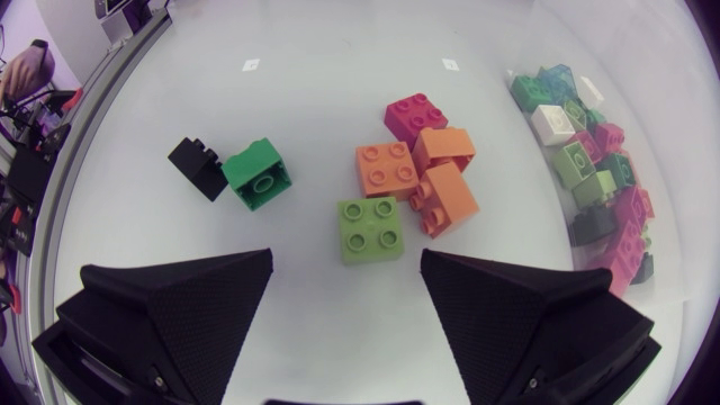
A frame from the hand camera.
Q1. How wide must the gripper open to fit around the light green brick?
[A] 31 millimetres [B] 142 millimetres [C] 66 millimetres [D] 14 millimetres
A1. A

Q2. From this vantage point, how far off is the light green brick?
[A] 186 millimetres [B] 129 millimetres
A2. B

